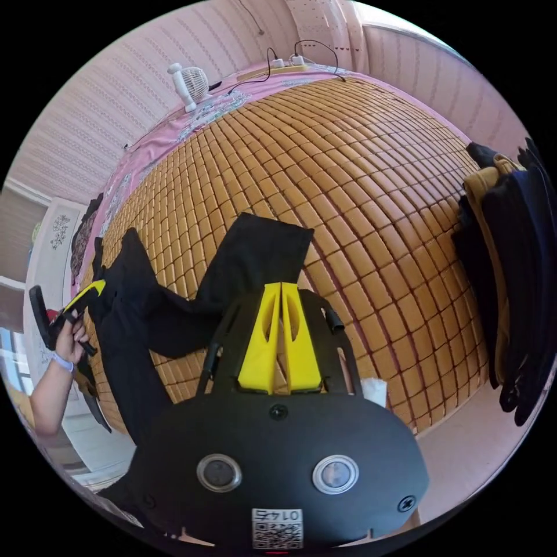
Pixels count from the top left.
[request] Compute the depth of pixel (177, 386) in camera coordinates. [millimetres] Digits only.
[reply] 281
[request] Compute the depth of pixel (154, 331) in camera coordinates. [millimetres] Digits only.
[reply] 307
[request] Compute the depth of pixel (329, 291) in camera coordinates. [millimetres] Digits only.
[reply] 227
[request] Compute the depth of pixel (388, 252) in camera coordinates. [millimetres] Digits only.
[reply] 208
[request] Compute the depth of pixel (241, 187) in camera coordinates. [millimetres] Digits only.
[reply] 306
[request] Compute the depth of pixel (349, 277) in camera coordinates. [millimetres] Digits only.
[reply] 221
